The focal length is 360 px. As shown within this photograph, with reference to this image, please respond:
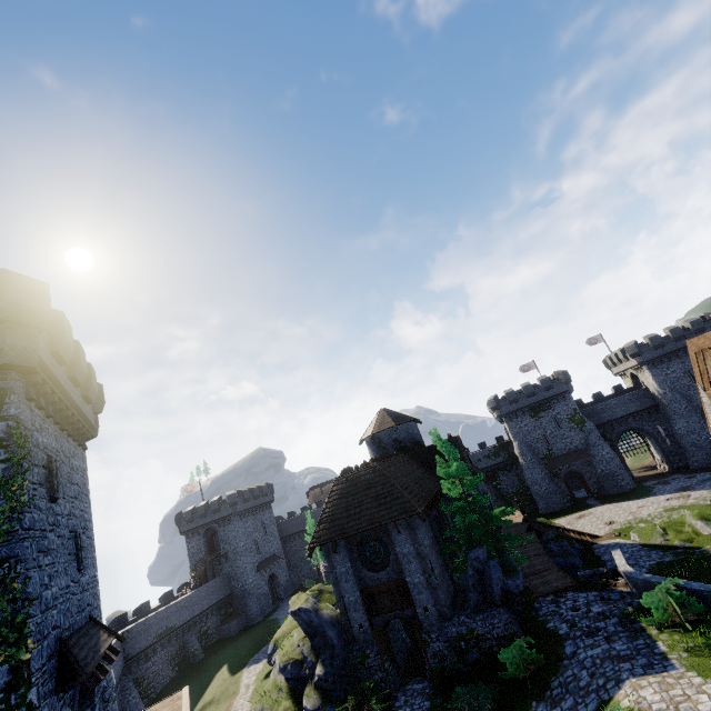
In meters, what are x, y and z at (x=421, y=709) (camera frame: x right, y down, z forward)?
(2.98, 15.97, 16.05)

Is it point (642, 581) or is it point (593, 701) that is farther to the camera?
point (642, 581)

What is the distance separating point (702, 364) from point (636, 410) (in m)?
50.0

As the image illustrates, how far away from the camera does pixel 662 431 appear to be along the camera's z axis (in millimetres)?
48750

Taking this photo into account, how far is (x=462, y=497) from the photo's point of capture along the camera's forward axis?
75.9ft

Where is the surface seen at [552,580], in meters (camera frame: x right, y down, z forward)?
(10.88, 12.41, 19.61)

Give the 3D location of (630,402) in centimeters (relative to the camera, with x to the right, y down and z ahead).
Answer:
(3942, 677, 5097)

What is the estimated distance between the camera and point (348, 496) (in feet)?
71.8

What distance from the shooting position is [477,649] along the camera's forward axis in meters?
17.1

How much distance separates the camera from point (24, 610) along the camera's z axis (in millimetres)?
9375

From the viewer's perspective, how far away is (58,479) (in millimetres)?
12977

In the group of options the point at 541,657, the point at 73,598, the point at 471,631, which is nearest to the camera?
the point at 73,598

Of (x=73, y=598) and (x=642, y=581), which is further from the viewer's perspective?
(x=642, y=581)

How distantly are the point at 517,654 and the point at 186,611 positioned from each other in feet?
142

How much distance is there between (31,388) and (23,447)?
2385 mm

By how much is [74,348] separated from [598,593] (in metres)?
27.1

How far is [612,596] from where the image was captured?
1652 cm

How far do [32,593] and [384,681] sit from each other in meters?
16.6

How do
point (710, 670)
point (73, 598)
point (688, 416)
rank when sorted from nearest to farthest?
point (710, 670)
point (73, 598)
point (688, 416)

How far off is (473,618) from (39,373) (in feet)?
70.7

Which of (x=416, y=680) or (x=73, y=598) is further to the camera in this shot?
(x=416, y=680)

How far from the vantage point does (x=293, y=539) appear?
209 feet

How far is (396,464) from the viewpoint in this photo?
1002 inches
